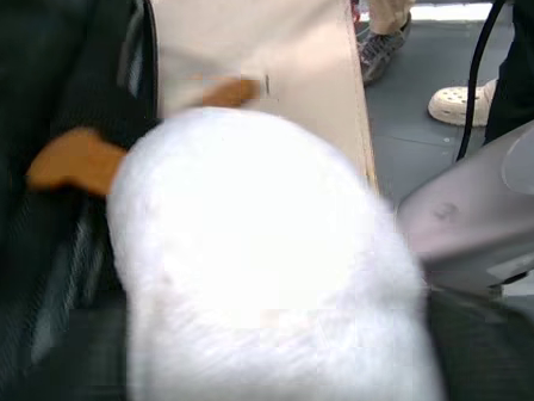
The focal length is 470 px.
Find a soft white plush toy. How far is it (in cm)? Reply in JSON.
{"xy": [284, 386], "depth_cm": 6.4}
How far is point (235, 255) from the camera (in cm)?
7.3
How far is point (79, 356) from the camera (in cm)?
6.5
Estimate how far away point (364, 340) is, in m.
0.07
